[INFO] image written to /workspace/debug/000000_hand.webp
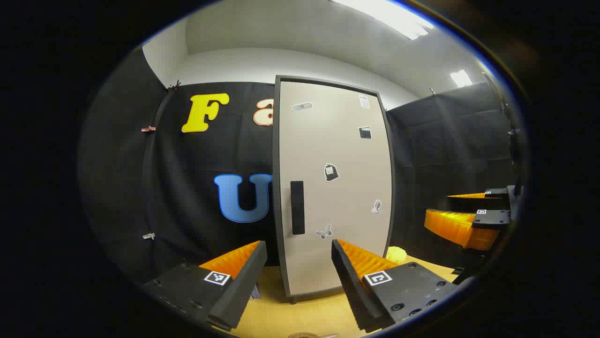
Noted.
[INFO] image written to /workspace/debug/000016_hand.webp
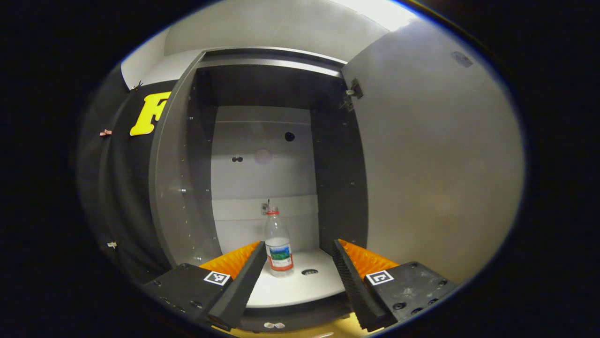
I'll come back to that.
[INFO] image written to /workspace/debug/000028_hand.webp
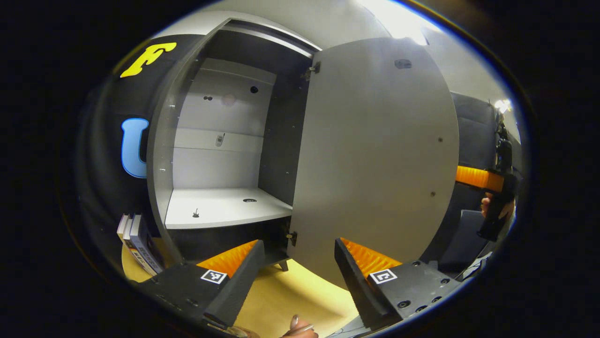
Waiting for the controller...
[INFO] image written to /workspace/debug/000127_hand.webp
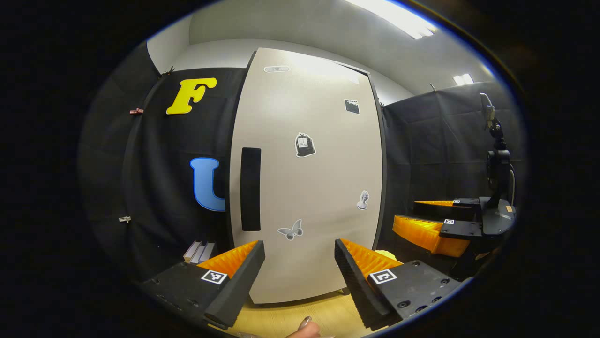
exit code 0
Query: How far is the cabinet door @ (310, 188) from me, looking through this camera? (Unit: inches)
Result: 11.7
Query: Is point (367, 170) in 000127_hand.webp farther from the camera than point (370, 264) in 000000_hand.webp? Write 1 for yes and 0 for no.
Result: 1
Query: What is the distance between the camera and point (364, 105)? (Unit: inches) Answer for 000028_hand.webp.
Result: 9.9
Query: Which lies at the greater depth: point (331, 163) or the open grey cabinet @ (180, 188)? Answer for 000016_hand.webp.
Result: point (331, 163)
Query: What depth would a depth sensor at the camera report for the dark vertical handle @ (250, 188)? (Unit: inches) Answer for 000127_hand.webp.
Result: 10.4
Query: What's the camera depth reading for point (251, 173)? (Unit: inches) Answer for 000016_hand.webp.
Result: 17.7
